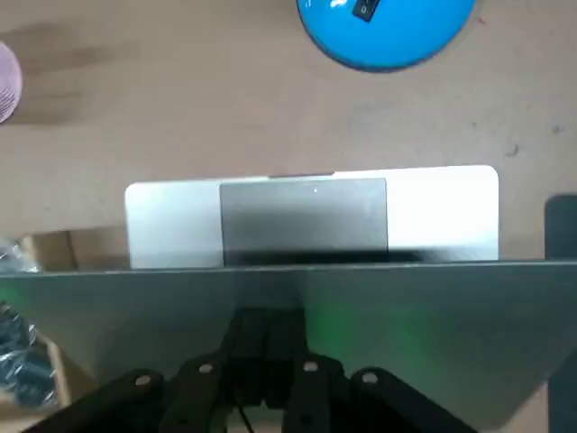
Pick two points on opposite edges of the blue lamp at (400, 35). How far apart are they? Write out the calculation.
Real span ≈ 11.0 cm
Edges: (309, 35), (454, 35)
Span in pixels = 454 - 309 = 145 px
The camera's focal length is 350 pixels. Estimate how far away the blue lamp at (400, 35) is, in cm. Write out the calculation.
Depth = focal length · real span / span in pixels = 350 · 11.0 / 145 = 26.6 cm
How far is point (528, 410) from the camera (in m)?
0.284
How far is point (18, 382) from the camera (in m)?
0.297
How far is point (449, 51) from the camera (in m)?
0.272
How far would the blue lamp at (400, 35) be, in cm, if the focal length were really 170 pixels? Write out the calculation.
Depth = focal length · real span / span in pixels = 170 · 11.0 / 145 = 12.9 cm
